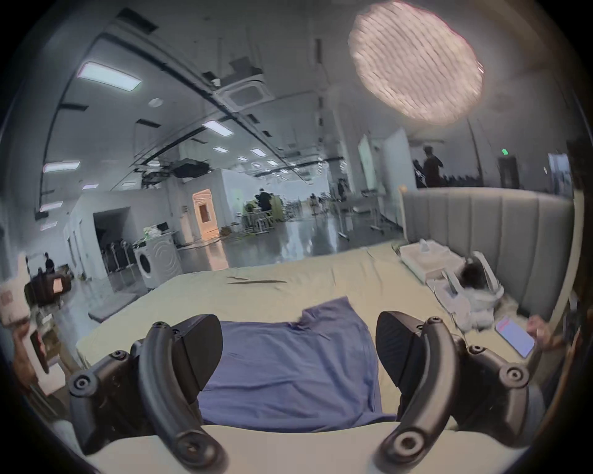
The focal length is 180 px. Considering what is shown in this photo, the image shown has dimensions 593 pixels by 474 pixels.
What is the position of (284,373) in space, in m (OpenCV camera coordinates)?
(-0.029, 0.330, 0.344)

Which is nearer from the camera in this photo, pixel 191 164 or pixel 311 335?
pixel 311 335

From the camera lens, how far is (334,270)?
2.951ft

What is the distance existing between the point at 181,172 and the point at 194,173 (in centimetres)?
62.3

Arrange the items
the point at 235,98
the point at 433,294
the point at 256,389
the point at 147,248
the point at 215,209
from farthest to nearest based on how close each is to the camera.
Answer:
the point at 215,209 > the point at 235,98 > the point at 147,248 > the point at 433,294 > the point at 256,389

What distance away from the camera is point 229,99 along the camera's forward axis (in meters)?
2.640

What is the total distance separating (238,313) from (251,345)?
21.5 centimetres

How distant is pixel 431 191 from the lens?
2.323 feet

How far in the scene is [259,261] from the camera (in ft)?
10.121

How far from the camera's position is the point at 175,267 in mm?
2523

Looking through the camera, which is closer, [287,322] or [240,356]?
[240,356]

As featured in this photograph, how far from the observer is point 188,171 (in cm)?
597.3

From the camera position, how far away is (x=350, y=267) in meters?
0.887

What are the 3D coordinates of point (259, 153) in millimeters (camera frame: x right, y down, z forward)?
(-1623, -3632, 7004)

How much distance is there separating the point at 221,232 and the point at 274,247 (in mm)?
3878

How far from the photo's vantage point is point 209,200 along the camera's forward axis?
6848 mm

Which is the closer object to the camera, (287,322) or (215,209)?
(287,322)

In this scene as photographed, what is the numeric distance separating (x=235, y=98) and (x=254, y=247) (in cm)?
340.8

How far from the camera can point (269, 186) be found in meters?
7.284

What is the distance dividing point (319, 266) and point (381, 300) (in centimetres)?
47.5

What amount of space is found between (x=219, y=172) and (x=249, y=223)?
2.514 m

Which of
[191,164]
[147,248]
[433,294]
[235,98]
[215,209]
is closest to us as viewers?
[433,294]

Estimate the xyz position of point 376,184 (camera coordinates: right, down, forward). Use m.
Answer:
(1.785, -1.178, 3.574)
